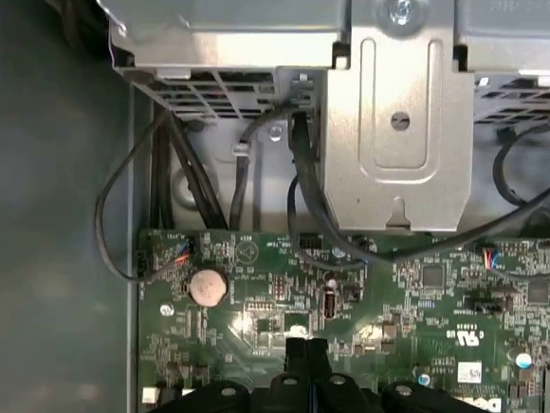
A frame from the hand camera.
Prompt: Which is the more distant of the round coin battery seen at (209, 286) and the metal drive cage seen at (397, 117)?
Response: round coin battery

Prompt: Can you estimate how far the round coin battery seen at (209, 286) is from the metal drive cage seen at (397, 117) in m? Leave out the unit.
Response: 0.131

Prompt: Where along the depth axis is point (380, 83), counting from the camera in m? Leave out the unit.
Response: 0.122

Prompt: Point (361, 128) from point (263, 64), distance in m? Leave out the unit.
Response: 0.039

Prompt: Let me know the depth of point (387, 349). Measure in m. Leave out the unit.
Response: 0.205

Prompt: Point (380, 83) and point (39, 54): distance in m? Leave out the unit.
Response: 0.114

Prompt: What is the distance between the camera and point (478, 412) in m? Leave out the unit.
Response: 0.092

